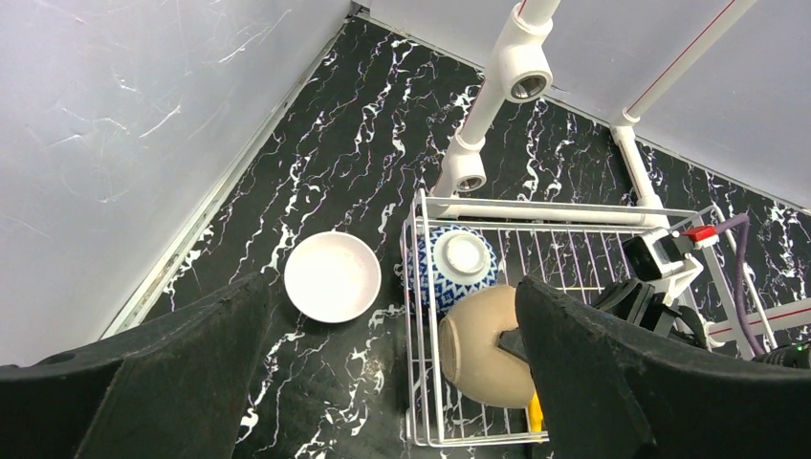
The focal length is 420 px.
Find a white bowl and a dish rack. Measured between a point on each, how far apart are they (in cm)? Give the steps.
White bowl: pixel (333, 267), depth ≈ 52.0 cm
Dish rack: pixel (570, 253), depth ≈ 61.7 cm
Gap across the image ≈ 33.9 cm
Depth gap = 61.7 - 52.0 = 9.7 cm
Straight-line distance = √(gap across the image² + depth gap²) = √(33.9² + 9.7²) = 35.3 cm
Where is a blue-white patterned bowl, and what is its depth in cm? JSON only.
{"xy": [463, 257], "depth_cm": 46.6}
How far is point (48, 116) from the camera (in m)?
0.297
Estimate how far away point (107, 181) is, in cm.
38.1
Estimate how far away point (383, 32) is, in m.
0.742
